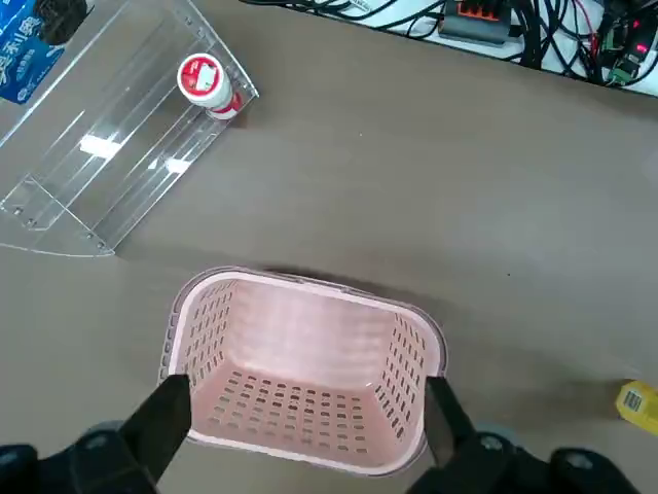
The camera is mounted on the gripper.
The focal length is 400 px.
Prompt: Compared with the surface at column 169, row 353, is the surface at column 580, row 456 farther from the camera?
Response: no

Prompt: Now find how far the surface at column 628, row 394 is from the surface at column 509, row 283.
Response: 247 mm

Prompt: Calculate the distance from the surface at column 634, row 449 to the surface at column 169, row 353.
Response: 714 mm

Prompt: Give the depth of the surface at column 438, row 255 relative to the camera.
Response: 594 mm

